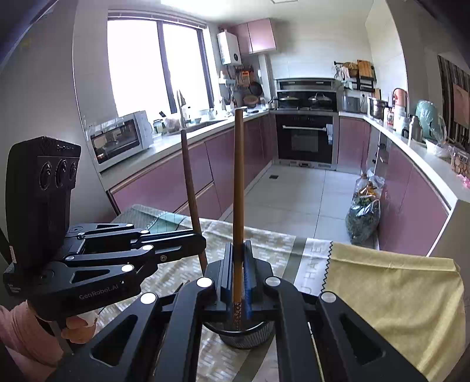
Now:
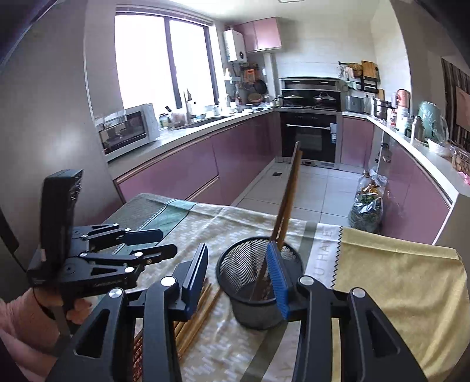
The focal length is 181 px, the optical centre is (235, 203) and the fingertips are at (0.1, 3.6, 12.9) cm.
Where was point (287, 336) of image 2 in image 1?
[269, 356]
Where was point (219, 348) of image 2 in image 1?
[204, 364]
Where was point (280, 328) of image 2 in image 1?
[263, 348]
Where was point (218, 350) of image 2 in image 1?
[203, 366]
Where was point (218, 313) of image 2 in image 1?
[204, 331]
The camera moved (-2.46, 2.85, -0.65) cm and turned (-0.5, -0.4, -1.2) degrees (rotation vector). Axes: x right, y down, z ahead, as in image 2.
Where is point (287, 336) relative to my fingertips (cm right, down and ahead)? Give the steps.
Same point in image 1: (269, 356)
Lens distortion: too large to triangulate
Estimated depth ≈ 17.8 cm
Right of the camera ≈ 6.7 cm
Down from the camera ≈ 17.1 cm
From the fingertips = (right, down, depth) − fingertips = (6.7, 17.1, 17.8) − (0.1, 3.6, 12.9) = (6.6, 13.5, 4.9) cm
Is that point where the fingertips would close? no
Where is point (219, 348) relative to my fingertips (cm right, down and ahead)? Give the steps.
Same point in image 1: (204, 364)
Lens distortion: too large to triangulate
Estimated depth ≈ 17.6 cm
Right of the camera ≈ -2.0 cm
Down from the camera ≈ 18.6 cm
From the fingertips = (right, down, depth) − fingertips = (-2.0, 18.6, 17.6) − (0.1, 3.6, 12.9) = (-2.1, 15.0, 4.7) cm
Is that point where the fingertips would close? no
